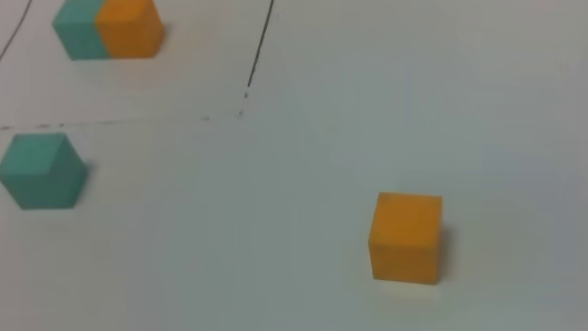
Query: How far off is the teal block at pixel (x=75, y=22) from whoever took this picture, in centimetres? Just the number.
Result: 57.4
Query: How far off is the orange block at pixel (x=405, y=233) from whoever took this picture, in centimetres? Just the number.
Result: 39.6
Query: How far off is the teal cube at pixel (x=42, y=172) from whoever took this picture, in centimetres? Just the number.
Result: 47.0
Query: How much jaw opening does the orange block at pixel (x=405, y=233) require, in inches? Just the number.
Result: 1.6
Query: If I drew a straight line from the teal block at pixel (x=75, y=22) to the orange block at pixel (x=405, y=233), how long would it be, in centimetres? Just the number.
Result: 36.5
